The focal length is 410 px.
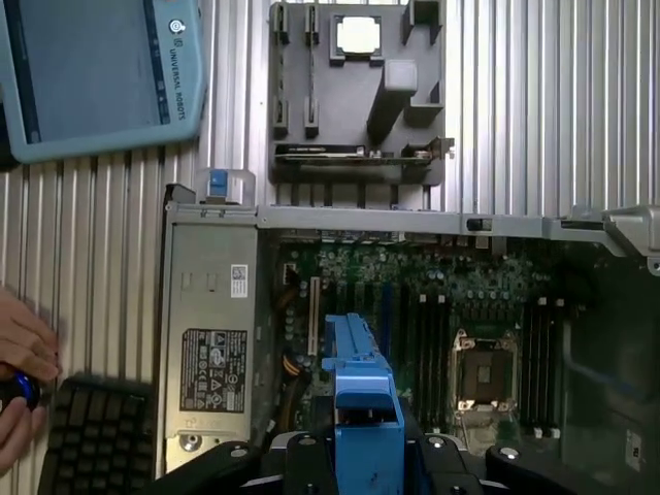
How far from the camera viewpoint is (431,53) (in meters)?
0.480

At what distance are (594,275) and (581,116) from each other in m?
0.203

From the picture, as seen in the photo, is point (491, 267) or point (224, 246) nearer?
point (224, 246)

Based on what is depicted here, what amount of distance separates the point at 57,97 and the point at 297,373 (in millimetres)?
408

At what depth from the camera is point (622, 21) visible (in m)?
0.496

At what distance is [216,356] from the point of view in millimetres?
316

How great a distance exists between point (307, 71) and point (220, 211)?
251 millimetres

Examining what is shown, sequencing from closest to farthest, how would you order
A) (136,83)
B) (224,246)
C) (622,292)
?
(224,246) → (622,292) → (136,83)

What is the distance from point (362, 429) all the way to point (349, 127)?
0.419m

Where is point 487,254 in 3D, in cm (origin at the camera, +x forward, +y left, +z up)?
(46.6, -18.2, -0.2)

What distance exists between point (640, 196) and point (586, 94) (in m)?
0.141

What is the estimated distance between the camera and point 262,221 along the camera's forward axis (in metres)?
0.312

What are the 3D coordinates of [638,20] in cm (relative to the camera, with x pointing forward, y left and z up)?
(49.7, -38.2, 28.7)

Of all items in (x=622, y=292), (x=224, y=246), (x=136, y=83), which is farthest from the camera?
(x=136, y=83)

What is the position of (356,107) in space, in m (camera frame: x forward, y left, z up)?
(0.477, -0.032, 0.170)

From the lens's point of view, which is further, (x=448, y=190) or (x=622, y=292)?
(x=448, y=190)

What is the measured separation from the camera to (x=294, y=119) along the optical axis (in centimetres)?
47.3

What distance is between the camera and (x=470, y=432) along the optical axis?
46.3 cm

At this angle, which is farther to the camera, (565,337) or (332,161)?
(565,337)

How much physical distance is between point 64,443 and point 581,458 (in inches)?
22.53

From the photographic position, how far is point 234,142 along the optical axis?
0.479 m

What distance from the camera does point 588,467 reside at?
426 mm

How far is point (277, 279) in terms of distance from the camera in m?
0.438
